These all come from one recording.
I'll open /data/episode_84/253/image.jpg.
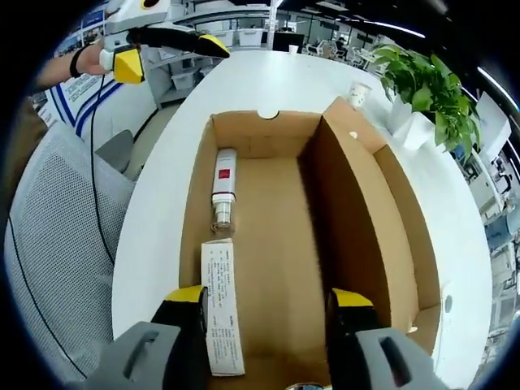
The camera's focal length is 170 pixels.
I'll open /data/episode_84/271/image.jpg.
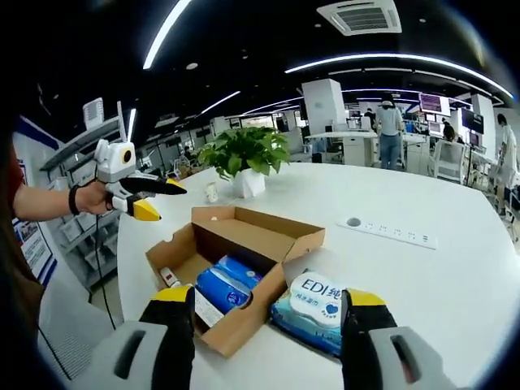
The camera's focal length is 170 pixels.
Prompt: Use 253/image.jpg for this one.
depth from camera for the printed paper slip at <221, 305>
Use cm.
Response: approximately 11.2 cm

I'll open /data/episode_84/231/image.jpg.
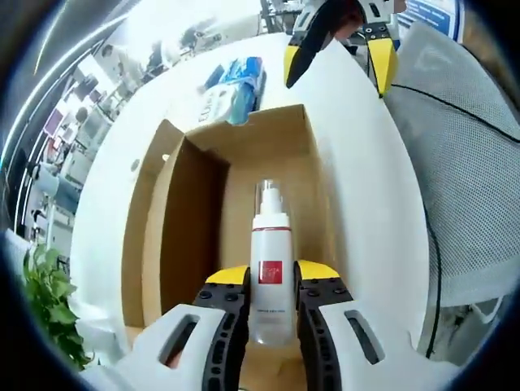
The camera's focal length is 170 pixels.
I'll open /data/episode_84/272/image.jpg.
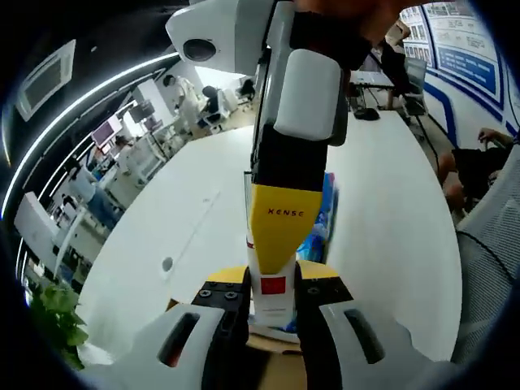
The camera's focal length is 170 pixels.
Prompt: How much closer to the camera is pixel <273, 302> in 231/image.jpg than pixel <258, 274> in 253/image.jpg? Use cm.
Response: 9.7 cm

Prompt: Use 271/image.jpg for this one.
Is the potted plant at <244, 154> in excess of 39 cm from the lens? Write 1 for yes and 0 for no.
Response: 1

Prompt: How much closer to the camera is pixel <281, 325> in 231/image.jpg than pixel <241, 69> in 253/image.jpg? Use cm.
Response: 45.6 cm

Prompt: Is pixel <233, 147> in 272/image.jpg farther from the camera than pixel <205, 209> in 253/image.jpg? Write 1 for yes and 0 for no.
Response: 1

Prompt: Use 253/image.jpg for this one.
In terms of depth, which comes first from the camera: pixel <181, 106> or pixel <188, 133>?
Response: pixel <188, 133>

